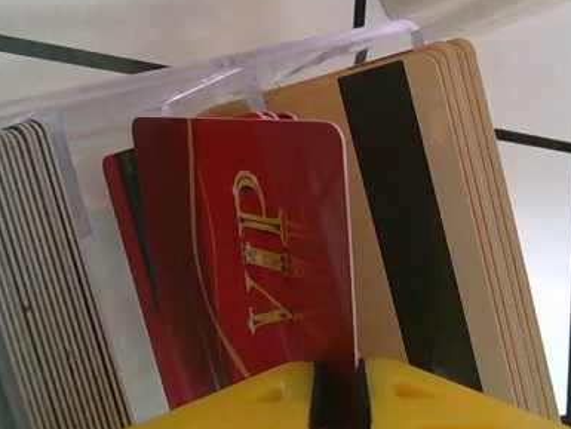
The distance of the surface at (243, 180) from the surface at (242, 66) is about 3in.
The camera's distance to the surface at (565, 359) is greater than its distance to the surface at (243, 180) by 5in.
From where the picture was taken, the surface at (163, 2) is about 6in away.
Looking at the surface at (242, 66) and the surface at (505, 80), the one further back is the surface at (505, 80).
